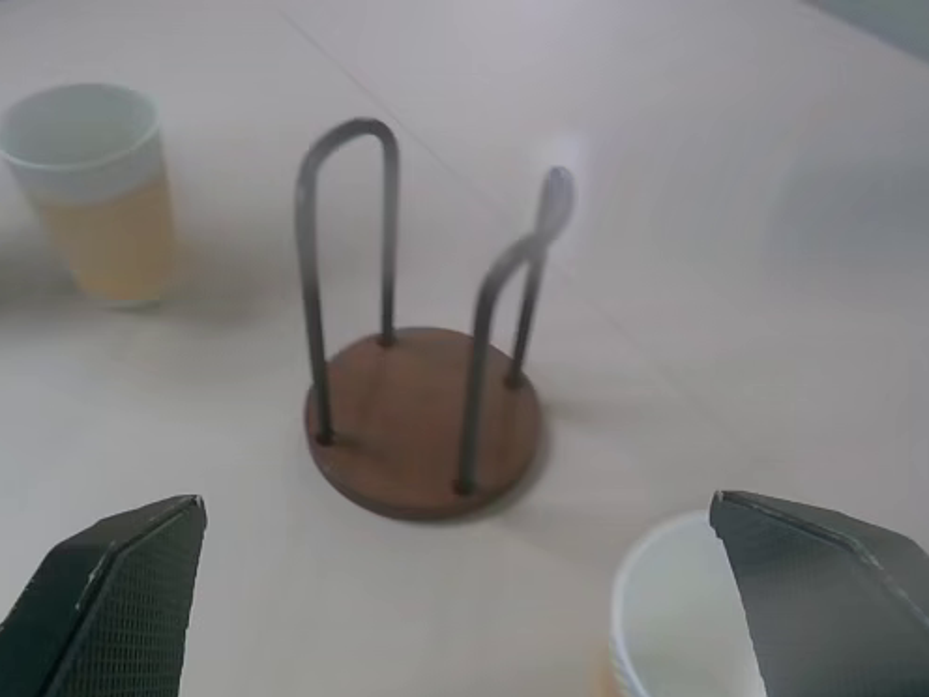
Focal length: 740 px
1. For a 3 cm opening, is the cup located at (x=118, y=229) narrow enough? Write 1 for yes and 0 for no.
0
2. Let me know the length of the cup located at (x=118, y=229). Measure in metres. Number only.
0.101
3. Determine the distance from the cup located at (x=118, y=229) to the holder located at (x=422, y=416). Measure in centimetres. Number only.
16.8
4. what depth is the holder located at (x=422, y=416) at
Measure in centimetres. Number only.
32.5
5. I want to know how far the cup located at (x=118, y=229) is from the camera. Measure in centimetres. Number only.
34.5
